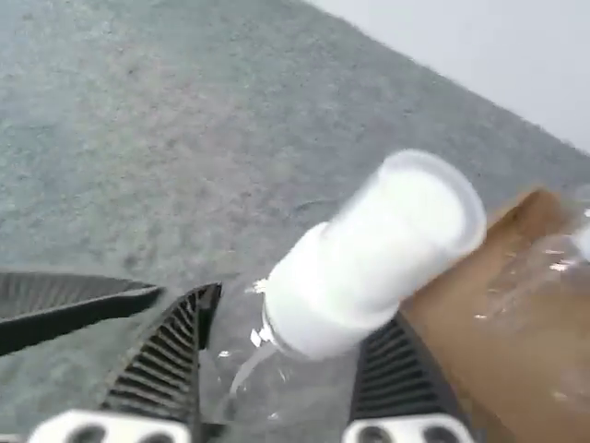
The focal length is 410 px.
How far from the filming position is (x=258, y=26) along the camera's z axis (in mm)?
539

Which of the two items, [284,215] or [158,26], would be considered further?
[158,26]

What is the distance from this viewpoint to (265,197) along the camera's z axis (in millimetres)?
396

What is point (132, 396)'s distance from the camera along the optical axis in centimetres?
8.5

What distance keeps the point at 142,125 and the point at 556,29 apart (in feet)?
1.432

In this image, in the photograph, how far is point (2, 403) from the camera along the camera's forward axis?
0.857 ft

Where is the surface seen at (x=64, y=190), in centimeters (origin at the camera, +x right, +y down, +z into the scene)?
(-21.5, -2.8, 37.5)

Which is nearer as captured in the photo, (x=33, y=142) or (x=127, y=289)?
(x=127, y=289)

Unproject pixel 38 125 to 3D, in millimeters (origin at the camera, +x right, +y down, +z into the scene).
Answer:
(-262, -95, 413)

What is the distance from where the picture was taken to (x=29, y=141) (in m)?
0.400

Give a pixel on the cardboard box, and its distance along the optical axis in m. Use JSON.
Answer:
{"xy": [516, 305], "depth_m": 0.371}

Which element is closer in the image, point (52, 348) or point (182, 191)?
point (52, 348)

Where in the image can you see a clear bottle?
(277, 369)

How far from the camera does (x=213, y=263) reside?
35.1cm

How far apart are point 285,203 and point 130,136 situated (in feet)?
0.568

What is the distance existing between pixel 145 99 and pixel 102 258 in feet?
0.631

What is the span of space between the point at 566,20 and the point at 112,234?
0.481 meters

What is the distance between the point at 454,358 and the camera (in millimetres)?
341

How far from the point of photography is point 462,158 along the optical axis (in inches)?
17.87
